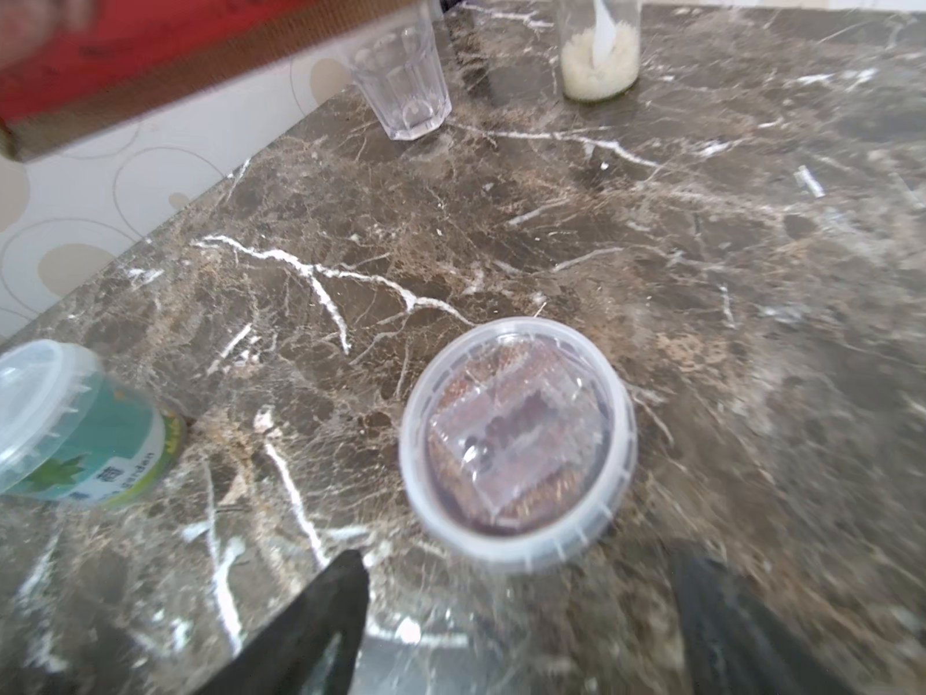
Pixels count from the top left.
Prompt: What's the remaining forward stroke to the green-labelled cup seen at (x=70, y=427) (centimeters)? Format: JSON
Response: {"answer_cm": 7.5}

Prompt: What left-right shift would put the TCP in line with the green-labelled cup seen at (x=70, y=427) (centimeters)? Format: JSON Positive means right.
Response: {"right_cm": -20.2}

